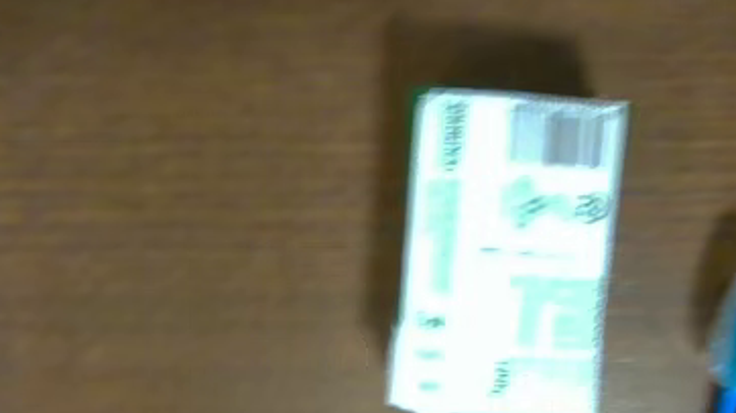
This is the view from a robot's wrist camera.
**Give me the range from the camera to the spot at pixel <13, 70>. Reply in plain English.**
Relative to the camera, the spot at pixel <13, 70> sits at a depth of 20.4 centimetres.

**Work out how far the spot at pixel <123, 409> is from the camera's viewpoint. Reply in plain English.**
The spot at pixel <123, 409> is at a depth of 21.1 centimetres.

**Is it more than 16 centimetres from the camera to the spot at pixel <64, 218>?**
yes

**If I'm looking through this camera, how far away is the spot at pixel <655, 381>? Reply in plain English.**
The spot at pixel <655, 381> lies at roughly 20.0 centimetres from the camera.

